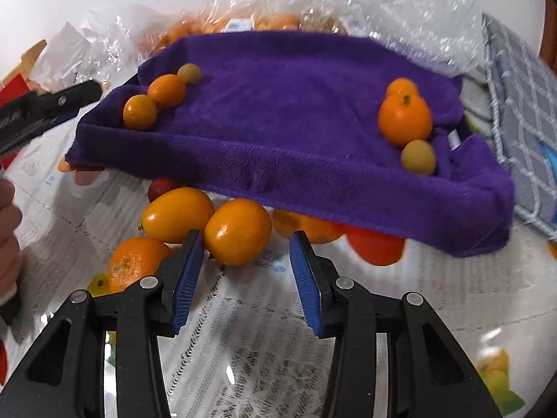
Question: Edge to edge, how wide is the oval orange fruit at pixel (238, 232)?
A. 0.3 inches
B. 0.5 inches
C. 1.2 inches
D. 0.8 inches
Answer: C

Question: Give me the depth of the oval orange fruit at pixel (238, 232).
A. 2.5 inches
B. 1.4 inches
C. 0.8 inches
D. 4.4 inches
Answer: D

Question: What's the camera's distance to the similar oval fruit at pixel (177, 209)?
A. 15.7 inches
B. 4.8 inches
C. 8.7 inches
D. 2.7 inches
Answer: B

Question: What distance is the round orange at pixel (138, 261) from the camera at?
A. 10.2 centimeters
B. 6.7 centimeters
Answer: A

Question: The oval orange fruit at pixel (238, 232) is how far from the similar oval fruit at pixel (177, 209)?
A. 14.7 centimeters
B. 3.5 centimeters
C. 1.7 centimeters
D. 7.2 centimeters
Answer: B

